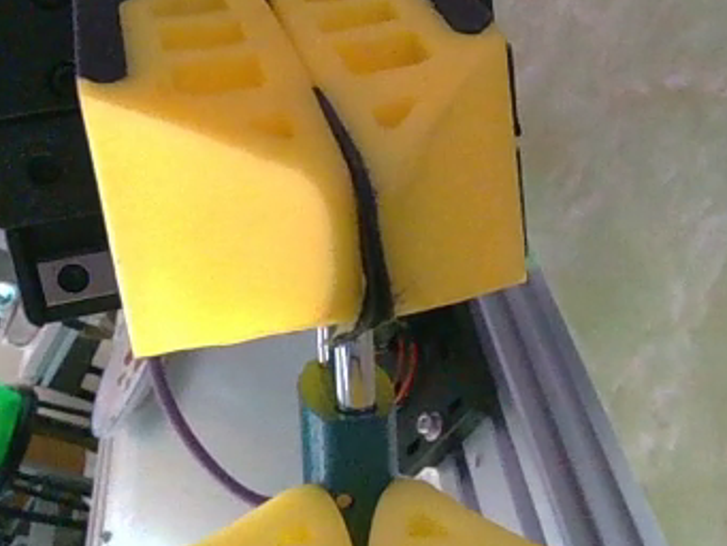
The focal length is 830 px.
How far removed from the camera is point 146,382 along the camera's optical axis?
2.820 ft

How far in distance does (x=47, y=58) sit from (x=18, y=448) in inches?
103.03

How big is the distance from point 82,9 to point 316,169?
0.054m

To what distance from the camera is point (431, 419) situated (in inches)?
16.11

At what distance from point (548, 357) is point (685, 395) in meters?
0.080

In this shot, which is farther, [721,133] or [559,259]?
[559,259]

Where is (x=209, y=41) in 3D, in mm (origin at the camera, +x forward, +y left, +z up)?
(104, 20, 30)

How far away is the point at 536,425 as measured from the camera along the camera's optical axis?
0.366 meters

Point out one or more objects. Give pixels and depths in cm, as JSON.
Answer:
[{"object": "aluminium rail", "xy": [593, 438], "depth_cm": 33.6}, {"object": "small teal-blue lock", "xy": [342, 442], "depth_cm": 8.9}]

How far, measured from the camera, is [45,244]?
0.156 m

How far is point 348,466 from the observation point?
0.292 feet

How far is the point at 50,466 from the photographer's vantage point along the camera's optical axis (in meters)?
2.911

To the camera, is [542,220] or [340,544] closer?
[340,544]

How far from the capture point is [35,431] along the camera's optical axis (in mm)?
2681

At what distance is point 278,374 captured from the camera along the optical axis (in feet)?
2.016

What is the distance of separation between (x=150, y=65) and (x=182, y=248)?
2.3 centimetres

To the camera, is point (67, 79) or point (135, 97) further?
point (67, 79)

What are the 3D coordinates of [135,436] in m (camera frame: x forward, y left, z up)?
(0.870, 0.237, -0.168)
